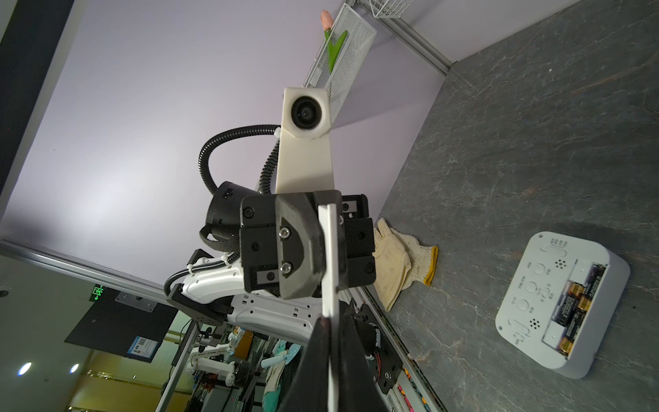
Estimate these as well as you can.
[INFO] pixel 402,233 depth (from camera): 611 millimetres
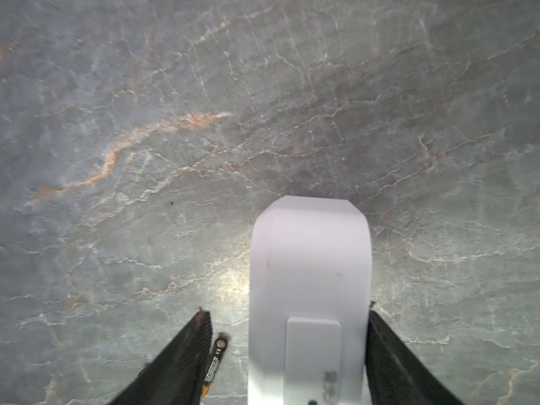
[INFO] pixel 80,237 depth (from camera): 191 millimetres
